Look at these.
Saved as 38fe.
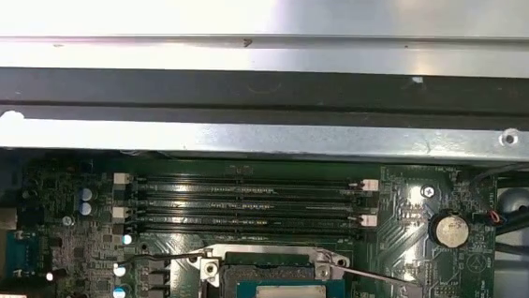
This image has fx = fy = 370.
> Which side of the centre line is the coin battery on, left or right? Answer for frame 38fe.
right
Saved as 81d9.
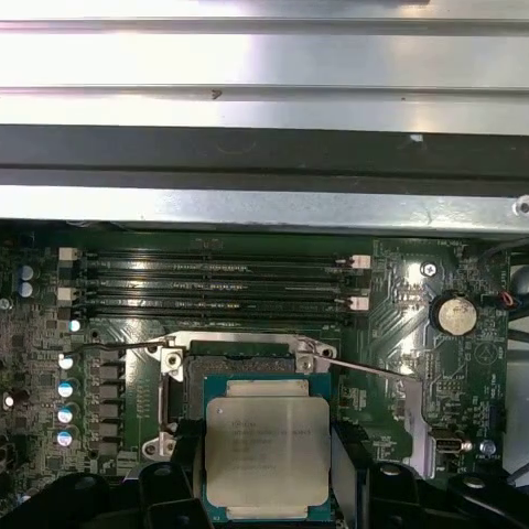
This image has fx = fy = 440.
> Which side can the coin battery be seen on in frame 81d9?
right
